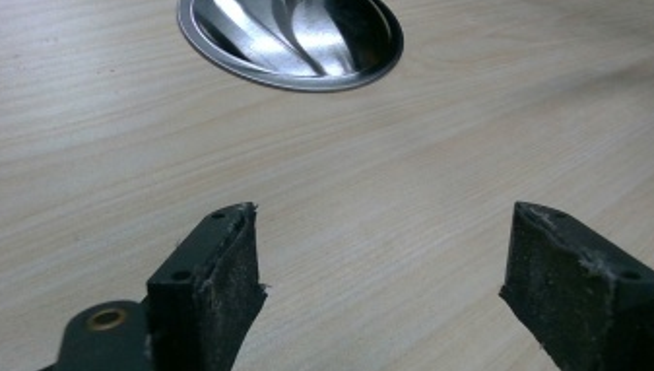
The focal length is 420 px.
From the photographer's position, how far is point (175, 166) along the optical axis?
0.650 feet

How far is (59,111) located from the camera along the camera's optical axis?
20.5cm

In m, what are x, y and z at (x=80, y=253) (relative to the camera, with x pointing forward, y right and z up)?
(0.164, -0.094, -0.026)

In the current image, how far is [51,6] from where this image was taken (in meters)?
0.252

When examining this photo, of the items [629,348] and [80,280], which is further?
[80,280]

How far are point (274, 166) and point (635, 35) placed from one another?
15.14 inches

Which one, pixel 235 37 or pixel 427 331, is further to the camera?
pixel 235 37

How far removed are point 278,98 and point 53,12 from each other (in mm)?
137

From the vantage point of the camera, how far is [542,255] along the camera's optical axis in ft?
0.269

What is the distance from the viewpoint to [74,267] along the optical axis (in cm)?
16.1

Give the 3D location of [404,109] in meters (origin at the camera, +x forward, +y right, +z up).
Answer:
(0.254, 0.047, 0.046)

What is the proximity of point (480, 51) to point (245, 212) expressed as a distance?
0.277 m

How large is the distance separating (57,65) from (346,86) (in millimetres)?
152

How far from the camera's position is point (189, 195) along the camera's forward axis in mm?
190

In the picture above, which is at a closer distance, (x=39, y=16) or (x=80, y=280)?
(x=80, y=280)

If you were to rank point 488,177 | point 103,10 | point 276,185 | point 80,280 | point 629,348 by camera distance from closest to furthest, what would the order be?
1. point 629,348
2. point 80,280
3. point 276,185
4. point 488,177
5. point 103,10

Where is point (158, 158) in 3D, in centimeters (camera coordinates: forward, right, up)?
(19.9, -7.8, 1.2)

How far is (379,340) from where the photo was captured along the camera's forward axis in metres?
0.163

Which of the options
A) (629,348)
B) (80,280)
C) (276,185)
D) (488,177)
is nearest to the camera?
(629,348)

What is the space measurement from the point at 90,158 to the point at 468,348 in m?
0.183

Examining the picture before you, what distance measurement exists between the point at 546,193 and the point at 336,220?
12.5cm

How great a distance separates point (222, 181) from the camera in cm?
19.7

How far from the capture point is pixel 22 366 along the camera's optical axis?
0.452ft
